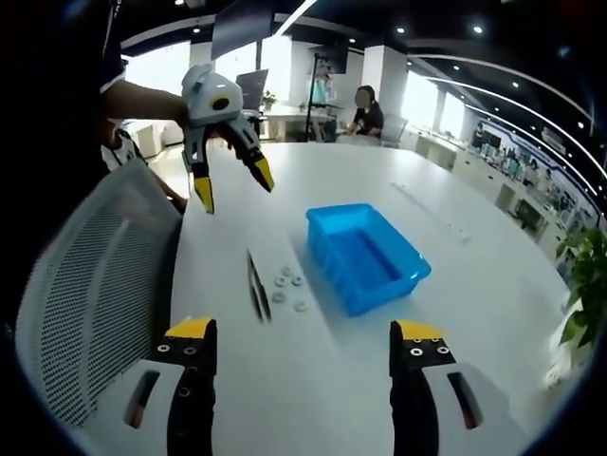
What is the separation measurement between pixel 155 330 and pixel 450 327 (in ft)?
1.318

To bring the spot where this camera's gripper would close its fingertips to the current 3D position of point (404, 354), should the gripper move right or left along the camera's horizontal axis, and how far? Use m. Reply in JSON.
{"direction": "right", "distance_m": 0.058}

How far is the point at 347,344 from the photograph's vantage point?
0.640 feet

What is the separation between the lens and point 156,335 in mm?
182

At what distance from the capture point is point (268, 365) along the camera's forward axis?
0.558 ft

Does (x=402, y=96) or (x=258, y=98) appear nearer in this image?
(x=258, y=98)

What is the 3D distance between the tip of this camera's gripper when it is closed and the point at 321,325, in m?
0.100

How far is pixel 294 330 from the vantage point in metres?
0.206

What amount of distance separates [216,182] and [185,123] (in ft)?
0.877

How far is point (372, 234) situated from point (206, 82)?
0.341 metres

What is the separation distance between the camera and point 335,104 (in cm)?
174.8

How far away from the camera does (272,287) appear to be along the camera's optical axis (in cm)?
25.1

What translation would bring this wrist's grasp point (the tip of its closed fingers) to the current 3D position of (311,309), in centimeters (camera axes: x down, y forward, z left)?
(3.1, 10.5, -0.3)

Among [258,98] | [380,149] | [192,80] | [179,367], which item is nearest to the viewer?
[179,367]

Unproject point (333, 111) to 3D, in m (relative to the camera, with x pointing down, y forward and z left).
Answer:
(-1.477, 2.132, -0.338)

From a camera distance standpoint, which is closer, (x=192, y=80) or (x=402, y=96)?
(x=192, y=80)

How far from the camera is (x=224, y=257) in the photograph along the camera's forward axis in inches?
11.12

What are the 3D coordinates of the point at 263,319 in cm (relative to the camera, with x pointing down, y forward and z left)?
(10.0, 21.3, 4.9)

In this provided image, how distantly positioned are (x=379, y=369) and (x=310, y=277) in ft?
0.494

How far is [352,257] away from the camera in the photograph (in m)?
0.301

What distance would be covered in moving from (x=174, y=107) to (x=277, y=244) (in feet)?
0.908

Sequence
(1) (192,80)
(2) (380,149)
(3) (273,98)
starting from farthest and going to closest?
(3) (273,98)
(2) (380,149)
(1) (192,80)

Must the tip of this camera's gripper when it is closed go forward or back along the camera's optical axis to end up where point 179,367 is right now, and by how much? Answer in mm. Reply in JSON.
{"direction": "back", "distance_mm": 49}

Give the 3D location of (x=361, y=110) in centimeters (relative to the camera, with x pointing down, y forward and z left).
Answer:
(-143.4, 199.5, -66.1)

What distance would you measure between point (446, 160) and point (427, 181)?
7.926 feet

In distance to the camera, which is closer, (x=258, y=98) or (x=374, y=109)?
(x=258, y=98)

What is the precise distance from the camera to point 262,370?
0.165 metres
